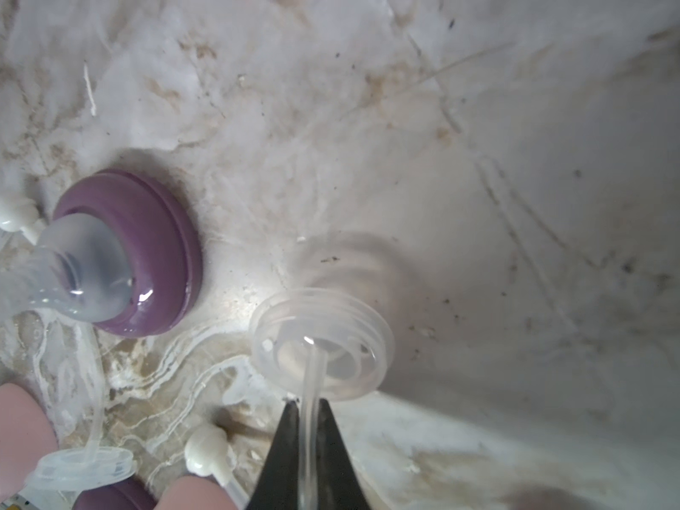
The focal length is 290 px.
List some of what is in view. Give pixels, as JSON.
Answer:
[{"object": "purple teat ring", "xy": [135, 256]}, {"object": "thin clear straw", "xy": [310, 383]}, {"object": "clear threaded ring", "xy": [322, 344]}]

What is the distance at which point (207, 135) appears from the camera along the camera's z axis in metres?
0.100

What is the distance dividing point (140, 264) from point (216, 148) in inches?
1.92

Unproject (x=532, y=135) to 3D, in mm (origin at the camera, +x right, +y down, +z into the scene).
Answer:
(48, -28, 79)

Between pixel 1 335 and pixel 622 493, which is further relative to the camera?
pixel 1 335

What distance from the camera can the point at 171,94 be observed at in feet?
0.327

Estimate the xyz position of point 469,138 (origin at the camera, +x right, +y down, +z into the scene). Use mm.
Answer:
(34, -29, 82)

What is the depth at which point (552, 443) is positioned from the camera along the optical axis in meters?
0.096

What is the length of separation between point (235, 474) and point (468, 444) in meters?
0.112

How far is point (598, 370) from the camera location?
0.088 m

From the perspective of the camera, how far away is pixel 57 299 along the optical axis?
0.287ft

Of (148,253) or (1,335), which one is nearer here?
(148,253)

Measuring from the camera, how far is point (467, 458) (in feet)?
0.344

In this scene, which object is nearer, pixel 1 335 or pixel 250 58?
pixel 250 58

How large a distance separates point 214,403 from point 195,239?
0.076 m

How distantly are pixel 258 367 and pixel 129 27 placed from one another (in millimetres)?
130

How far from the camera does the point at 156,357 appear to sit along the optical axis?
0.135 meters

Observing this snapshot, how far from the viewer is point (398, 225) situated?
0.301 feet
